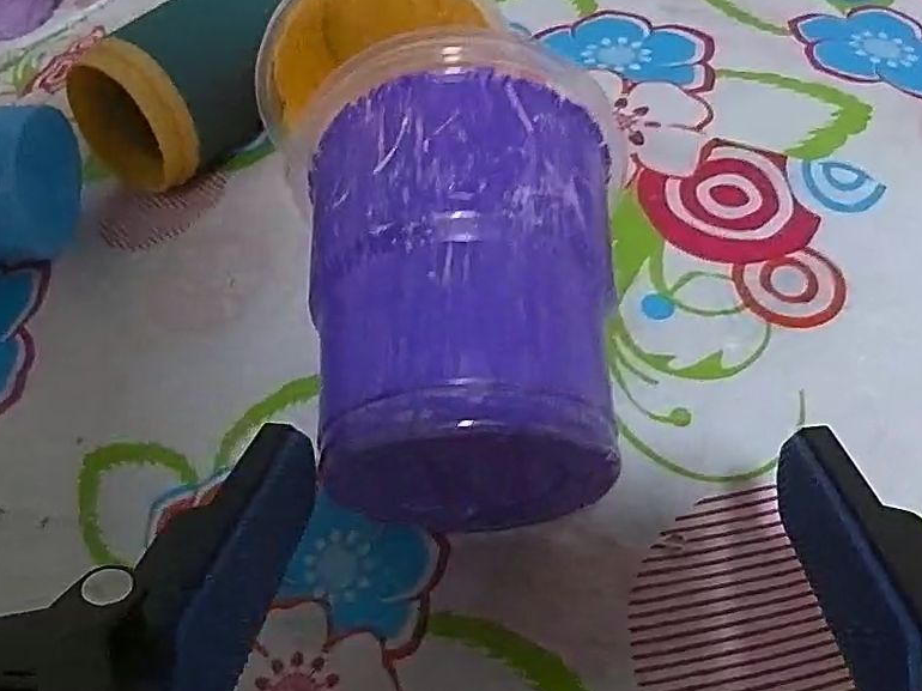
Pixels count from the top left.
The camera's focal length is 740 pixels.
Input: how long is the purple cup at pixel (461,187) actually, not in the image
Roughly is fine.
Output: 0.10 m
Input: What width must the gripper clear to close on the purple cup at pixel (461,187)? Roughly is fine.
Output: 0.06 m
